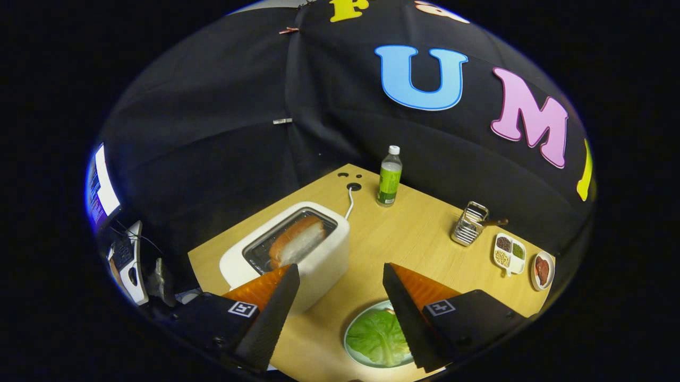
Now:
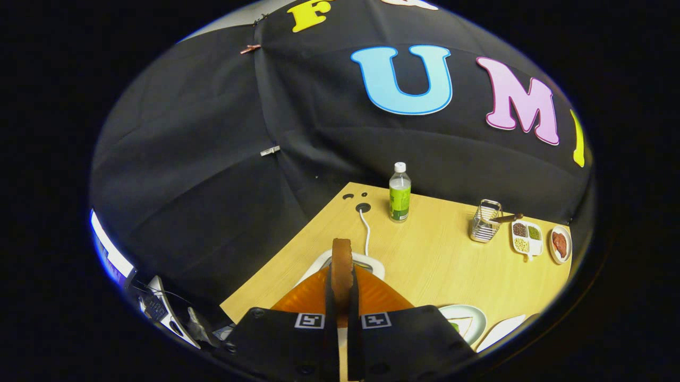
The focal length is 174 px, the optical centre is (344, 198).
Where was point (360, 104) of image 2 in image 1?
[374, 93]
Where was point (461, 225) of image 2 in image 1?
[445, 224]
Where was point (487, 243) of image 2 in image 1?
[467, 247]
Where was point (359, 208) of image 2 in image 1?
[350, 186]
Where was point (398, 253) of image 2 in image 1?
[371, 232]
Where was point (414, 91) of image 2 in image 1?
[425, 88]
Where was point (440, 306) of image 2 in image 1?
hidden
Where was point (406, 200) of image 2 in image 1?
[394, 184]
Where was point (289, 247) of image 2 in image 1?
[272, 208]
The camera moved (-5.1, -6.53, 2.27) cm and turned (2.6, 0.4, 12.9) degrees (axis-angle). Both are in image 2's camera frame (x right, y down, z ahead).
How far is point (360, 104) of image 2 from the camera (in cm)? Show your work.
Match in image 1: (374, 93)
Lens distortion: too large to triangulate
Depth by eye ≈ 56.3 cm
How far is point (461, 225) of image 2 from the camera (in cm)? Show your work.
Match in image 1: (445, 224)
Lens distortion: too large to triangulate
Depth by eye ≈ 46.7 cm
